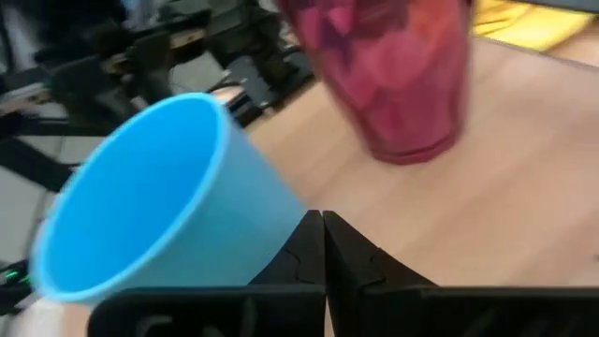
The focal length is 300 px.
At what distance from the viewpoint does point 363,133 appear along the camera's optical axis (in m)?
0.164

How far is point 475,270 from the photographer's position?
126mm

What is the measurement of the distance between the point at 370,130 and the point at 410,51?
4.6 centimetres

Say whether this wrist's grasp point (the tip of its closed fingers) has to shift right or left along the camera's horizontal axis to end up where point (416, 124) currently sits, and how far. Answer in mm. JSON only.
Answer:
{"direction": "right", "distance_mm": 48}

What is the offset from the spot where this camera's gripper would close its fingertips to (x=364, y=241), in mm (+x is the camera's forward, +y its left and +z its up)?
(-29, -7, 0)

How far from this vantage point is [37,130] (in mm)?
388

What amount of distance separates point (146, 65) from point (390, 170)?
0.187 metres

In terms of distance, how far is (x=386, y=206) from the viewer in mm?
164

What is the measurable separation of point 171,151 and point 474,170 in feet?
0.504

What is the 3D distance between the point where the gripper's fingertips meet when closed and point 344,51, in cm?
7.0

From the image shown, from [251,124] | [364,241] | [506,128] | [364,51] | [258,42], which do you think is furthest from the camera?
[251,124]

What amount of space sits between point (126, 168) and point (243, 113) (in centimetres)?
35.4

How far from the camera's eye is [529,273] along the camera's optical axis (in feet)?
0.388

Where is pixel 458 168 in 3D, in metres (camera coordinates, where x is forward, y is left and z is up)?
(0.158, -0.085, 0.001)

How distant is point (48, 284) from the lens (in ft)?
0.338

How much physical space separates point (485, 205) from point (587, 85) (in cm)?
8.3

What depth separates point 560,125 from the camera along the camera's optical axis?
0.477 feet

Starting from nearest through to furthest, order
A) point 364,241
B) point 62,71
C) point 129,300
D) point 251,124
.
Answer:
1. point 129,300
2. point 364,241
3. point 62,71
4. point 251,124

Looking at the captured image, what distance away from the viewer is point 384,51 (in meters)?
0.122

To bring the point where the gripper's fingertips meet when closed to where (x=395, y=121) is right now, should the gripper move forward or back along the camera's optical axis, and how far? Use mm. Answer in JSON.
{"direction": "forward", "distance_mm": 36}

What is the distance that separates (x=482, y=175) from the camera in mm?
150

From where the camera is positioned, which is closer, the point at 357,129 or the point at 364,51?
the point at 364,51

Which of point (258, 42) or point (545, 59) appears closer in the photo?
point (545, 59)

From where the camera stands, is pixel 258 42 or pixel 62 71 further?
pixel 258 42

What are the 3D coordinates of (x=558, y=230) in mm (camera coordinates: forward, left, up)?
(123, -107, -25)

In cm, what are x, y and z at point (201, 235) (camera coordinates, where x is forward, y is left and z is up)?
(9.6, 3.0, -2.1)

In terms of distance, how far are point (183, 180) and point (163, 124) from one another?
3.4 centimetres
